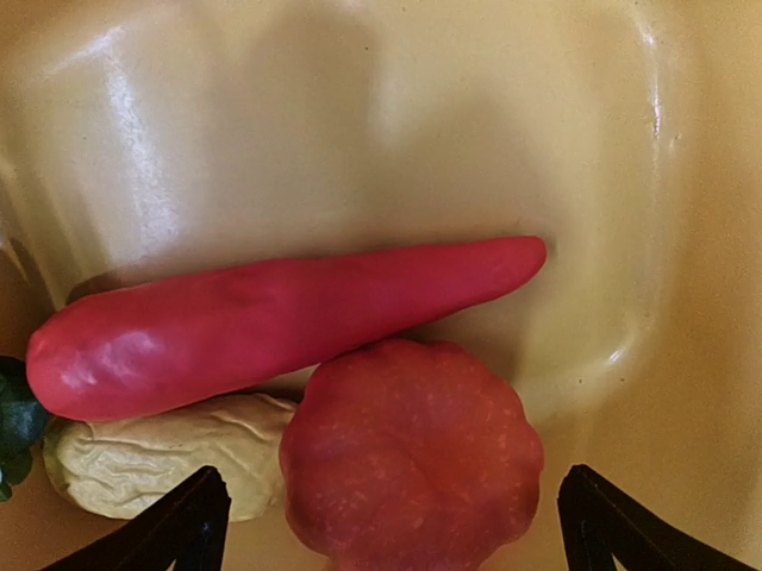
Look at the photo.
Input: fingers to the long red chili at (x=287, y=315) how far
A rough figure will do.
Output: 0.05 m
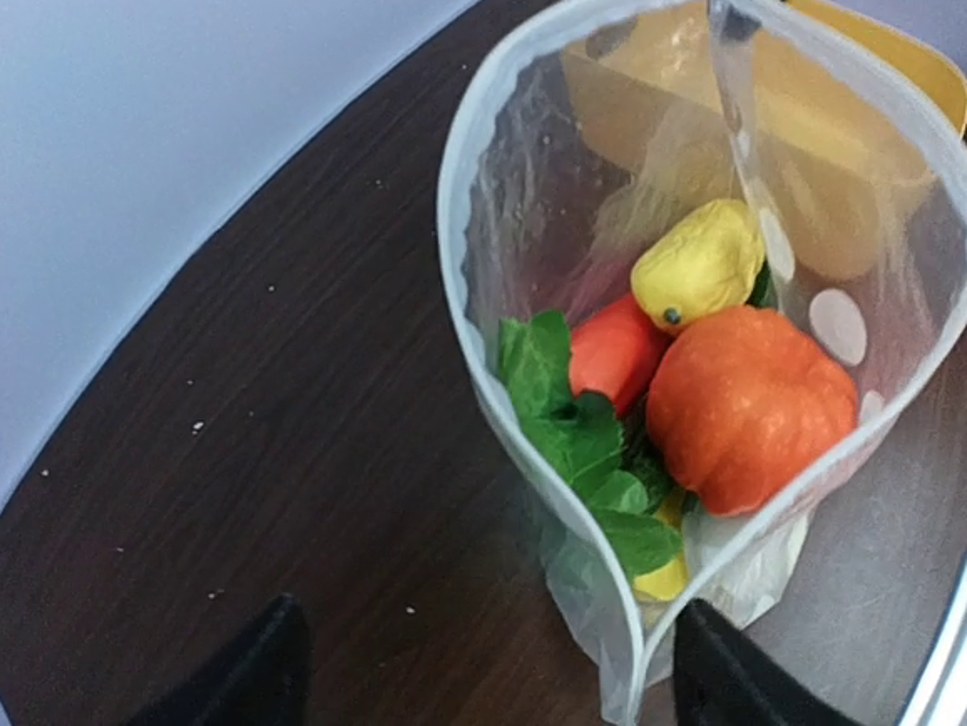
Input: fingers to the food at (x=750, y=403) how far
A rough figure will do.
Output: 0.11 m
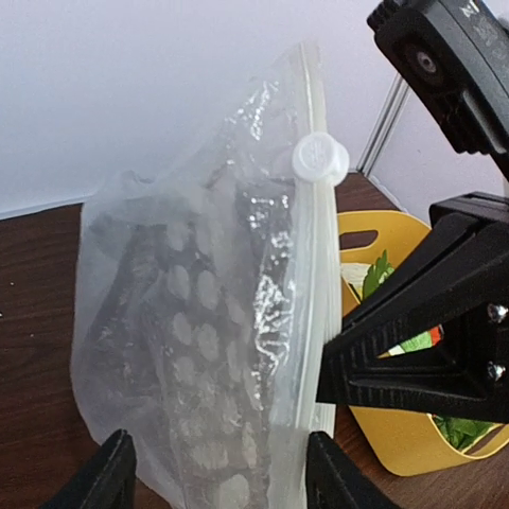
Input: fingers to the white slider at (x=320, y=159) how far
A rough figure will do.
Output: 0.09 m
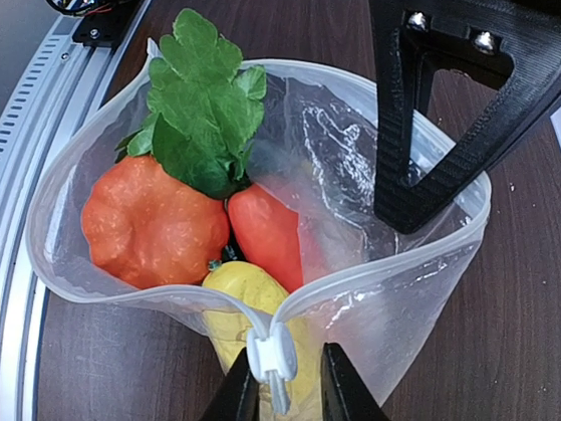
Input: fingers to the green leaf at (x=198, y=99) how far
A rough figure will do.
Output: 0.11 m
